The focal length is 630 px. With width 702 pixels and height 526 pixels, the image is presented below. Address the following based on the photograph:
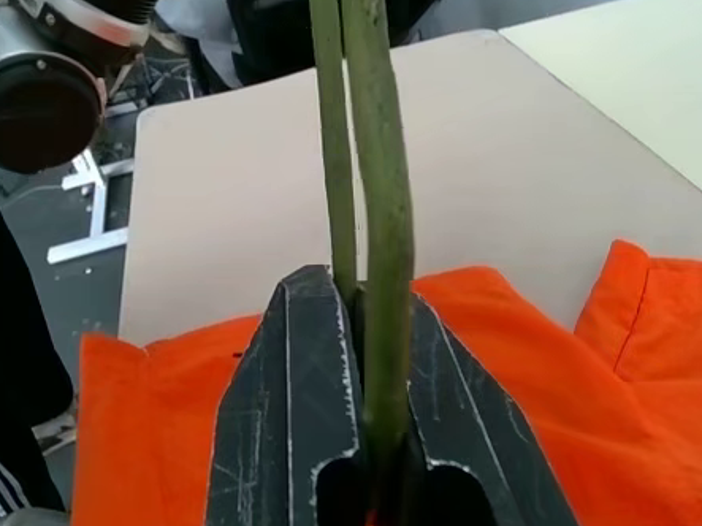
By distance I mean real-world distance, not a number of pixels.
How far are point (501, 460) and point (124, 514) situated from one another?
10.74 inches

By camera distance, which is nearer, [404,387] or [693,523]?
[404,387]

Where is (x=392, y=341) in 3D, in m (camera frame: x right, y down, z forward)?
(0.004, 0.008, 0.065)

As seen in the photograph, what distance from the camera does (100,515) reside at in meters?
0.287

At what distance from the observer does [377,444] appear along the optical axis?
0.066 meters

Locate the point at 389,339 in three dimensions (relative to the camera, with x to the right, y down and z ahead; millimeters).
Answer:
(4, 8, 65)

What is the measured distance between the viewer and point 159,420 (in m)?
0.310

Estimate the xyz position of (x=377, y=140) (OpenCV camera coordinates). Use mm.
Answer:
(3, -12, 62)

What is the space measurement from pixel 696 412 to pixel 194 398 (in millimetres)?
232

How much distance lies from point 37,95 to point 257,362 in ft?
0.850

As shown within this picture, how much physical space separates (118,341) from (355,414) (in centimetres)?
30.8

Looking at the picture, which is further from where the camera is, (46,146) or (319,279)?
(46,146)

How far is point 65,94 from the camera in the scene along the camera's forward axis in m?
0.279

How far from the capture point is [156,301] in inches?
15.66

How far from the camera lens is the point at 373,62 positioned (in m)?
0.062

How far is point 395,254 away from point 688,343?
11.45 inches

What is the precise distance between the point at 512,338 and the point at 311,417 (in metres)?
0.261

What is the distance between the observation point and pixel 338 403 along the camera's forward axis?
0.207 ft

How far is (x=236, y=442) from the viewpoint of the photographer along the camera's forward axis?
0.060 metres

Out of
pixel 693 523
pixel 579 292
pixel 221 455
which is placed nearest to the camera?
pixel 221 455

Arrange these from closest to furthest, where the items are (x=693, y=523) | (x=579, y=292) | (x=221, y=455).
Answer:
1. (x=221, y=455)
2. (x=693, y=523)
3. (x=579, y=292)

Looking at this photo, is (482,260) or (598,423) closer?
(598,423)

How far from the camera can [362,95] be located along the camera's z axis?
62 millimetres
